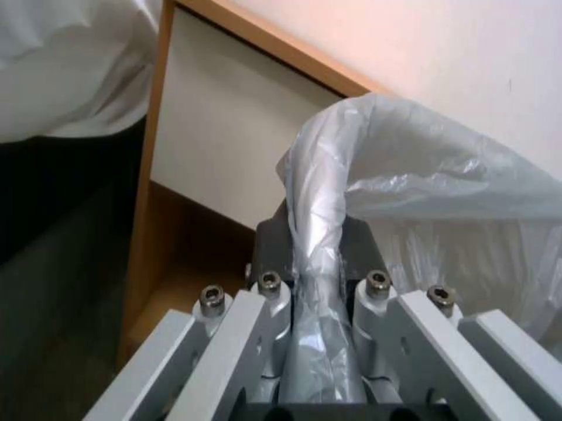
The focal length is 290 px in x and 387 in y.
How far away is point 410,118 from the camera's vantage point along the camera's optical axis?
0.118m

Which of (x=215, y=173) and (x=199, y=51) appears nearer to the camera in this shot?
(x=199, y=51)

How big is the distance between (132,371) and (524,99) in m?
0.762

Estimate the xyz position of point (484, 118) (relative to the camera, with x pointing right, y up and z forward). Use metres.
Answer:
(0.424, 0.143, 0.593)

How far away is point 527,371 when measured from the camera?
0.214 feet

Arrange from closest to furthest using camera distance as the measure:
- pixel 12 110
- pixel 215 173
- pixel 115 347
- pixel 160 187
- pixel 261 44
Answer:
pixel 12 110 < pixel 261 44 < pixel 215 173 < pixel 160 187 < pixel 115 347

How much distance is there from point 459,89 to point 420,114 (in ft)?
1.872

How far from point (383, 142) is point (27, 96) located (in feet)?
0.805

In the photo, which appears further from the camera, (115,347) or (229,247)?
(229,247)

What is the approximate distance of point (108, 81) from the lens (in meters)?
0.315

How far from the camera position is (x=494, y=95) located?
578 mm

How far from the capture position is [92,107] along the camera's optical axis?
0.977ft

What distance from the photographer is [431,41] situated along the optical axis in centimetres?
55.4

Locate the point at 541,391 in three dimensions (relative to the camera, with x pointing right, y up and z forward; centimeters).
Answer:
(5.7, -3.0, 6.2)

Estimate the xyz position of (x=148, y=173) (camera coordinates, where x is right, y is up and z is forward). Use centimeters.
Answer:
(-15.2, 3.1, 32.6)

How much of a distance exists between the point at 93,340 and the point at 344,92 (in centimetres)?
47.1

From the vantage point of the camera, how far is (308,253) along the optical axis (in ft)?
0.340

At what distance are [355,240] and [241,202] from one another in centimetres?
22.7

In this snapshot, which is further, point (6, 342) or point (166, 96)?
point (6, 342)

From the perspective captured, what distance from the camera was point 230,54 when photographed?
0.900 feet

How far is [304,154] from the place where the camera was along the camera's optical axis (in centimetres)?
11.7

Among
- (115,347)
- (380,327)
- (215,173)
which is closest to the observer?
(380,327)

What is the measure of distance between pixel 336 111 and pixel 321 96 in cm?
16.9
